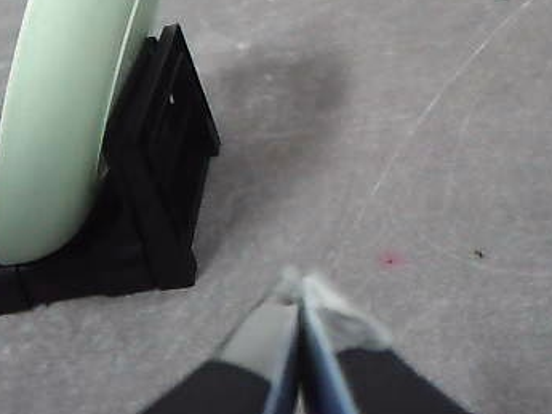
depth from camera for pixel (287, 264)
Give it in m. -> 0.326 m
In this image, which is closer: pixel (50, 299) or pixel (405, 90)? -> pixel (50, 299)
Depth-wise, which is further back, pixel (207, 262) or pixel (39, 138)? -> pixel (207, 262)
What's the camera's distance to pixel (444, 258) in m? -> 0.304 m
